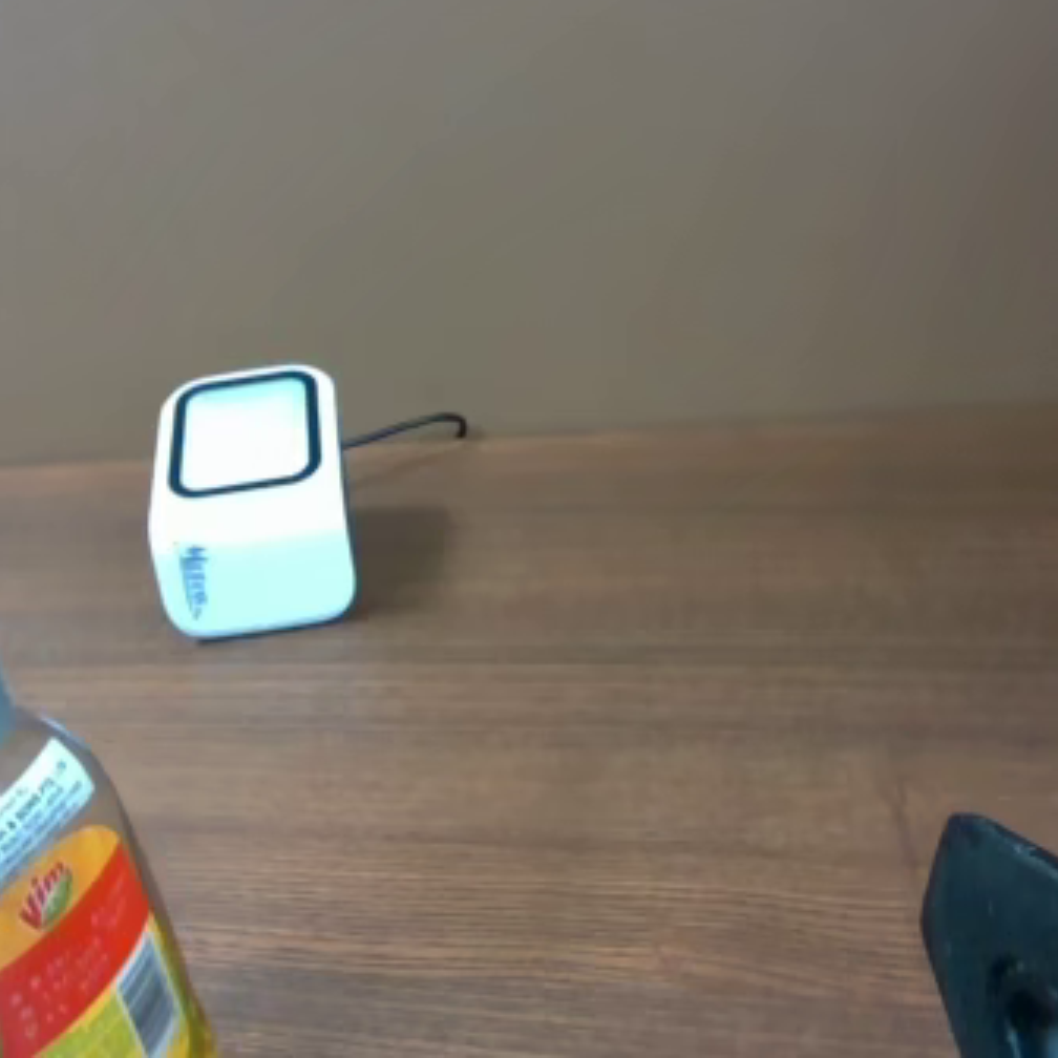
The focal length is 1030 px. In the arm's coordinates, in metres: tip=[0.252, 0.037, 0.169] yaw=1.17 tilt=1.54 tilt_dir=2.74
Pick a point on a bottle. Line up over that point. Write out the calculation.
Bottle: at (55, 961)
Spot straight below the gripper: below the picture
Offset right in the picture ~ -0.086 m
Offset up in the picture ~ 0.068 m
Picture right, in the arm's axes = (cos(yaw), sin(yaw)) = (cos(1.17), sin(1.17)) = (0.390, 0.921)
Picture up, in the arm's axes = (-sin(yaw), cos(yaw)) = (-0.921, 0.390)
Move = offset right * picture right + offset up * picture up = -0.086 * (0.390, 0.921) + 0.068 * (-0.921, 0.390) = (-0.096, -0.053) m
New position = tip + move = (0.252, 0.037) + (-0.096, -0.053) = (0.156, -0.016) m
Length of the move = sqrt((-0.096)**2 + (-0.053)**2) = 0.110 m
Lined up before moving (within 0.02 m)? 0.110 >= 0.02, so no
